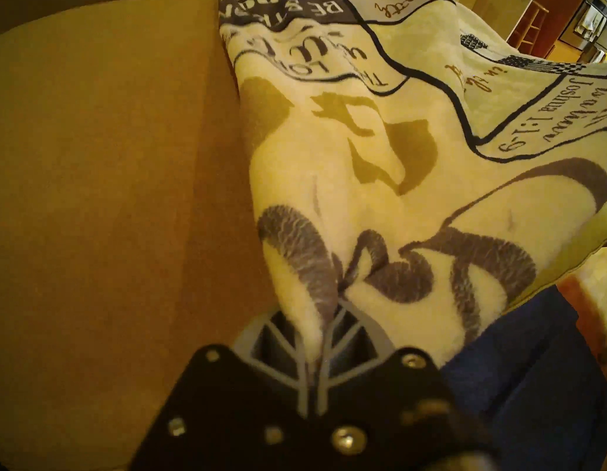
So how far away from us is the spot at pixel (566, 306) in this picture? 1068 millimeters
is the spot at pixel (352, 105) behind the spot at pixel (352, 446) depth-wise
(Y/N) Y
Is the spot at pixel (147, 187) farther from the camera than the spot at pixel (92, 84)? (Y/N) N
Which is closer: the spot at pixel (57, 353), the spot at pixel (517, 35)? the spot at pixel (57, 353)
